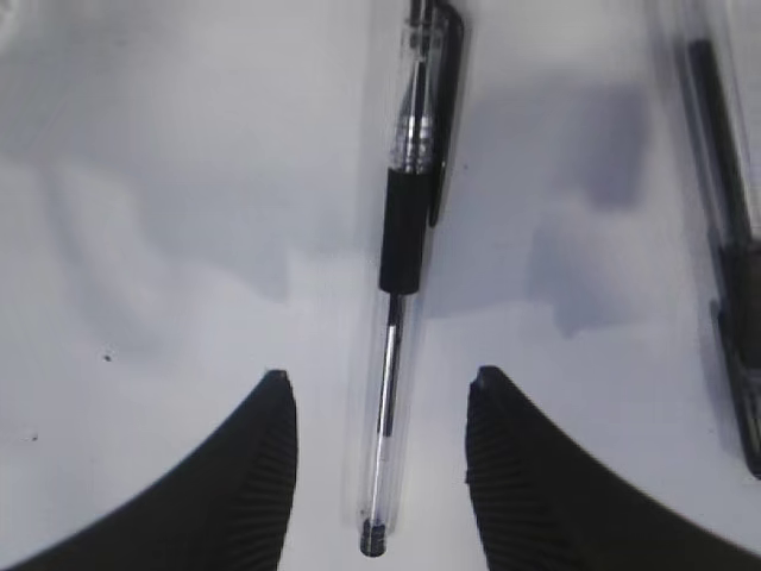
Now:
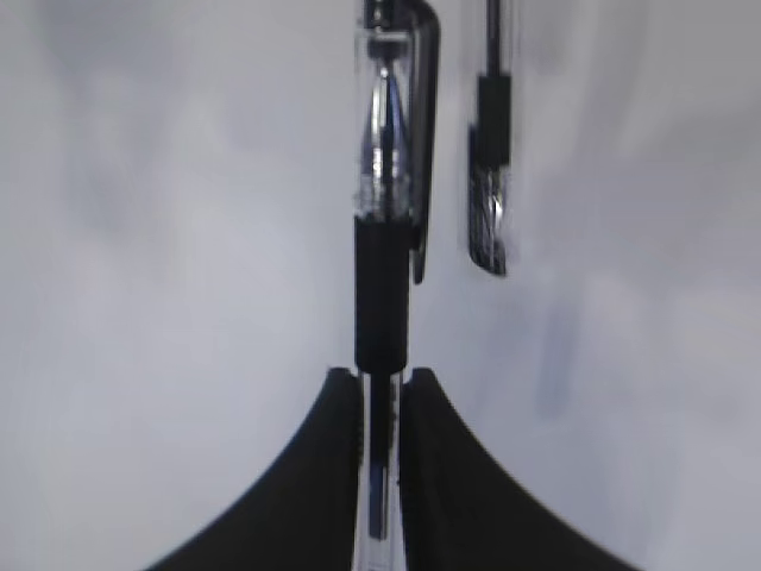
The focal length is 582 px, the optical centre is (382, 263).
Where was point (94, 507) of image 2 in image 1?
out of view
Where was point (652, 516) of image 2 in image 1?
out of view
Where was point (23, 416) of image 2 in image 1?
out of view
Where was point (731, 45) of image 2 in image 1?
out of view
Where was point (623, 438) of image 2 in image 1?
out of view
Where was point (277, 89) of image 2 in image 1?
[456, 320]
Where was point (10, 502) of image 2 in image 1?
out of view
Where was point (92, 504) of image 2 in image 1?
out of view
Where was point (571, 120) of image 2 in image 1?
out of view
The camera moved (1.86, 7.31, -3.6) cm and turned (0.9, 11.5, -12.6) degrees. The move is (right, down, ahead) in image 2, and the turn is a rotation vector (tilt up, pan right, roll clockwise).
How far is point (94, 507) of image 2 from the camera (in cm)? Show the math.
Same point in image 1: out of view, so can't triangulate
Depth by eye ≈ 24.1 cm
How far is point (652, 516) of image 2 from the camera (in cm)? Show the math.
Same point in image 1: out of view, so can't triangulate
Depth by eye ≈ 23.7 cm
